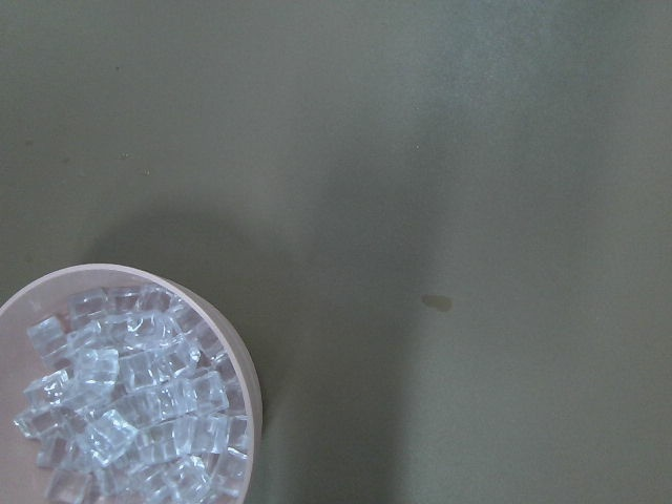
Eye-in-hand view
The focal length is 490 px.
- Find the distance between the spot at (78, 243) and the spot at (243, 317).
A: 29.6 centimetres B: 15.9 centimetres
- B
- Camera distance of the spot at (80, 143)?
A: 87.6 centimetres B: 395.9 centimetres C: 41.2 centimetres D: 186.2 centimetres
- C
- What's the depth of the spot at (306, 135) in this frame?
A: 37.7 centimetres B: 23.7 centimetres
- A
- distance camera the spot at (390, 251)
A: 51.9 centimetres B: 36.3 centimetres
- B
